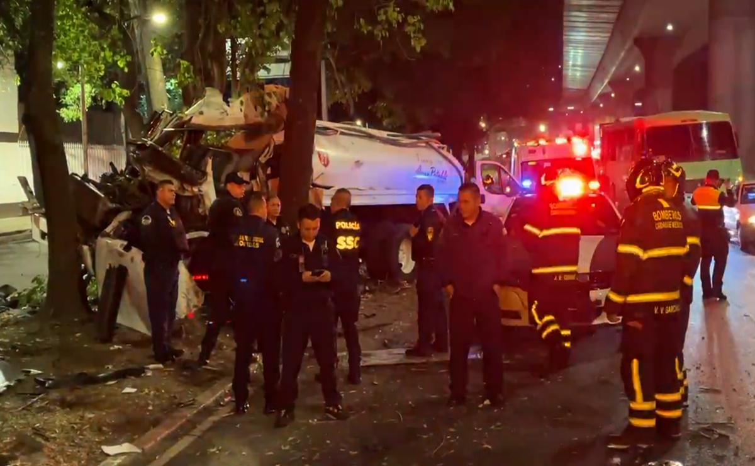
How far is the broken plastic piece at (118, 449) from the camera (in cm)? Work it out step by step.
Endpoints: (102, 452), (139, 448)
Actual size ≈ 26.4 cm
Apparent size = √((139 − 102)² + (452 − 448)²) = 37 px
Focal length ≈ 770 px
Distance from the camera = focal length × actual size / apparent size = 770 × 26.4 / 37 = 549.4 cm
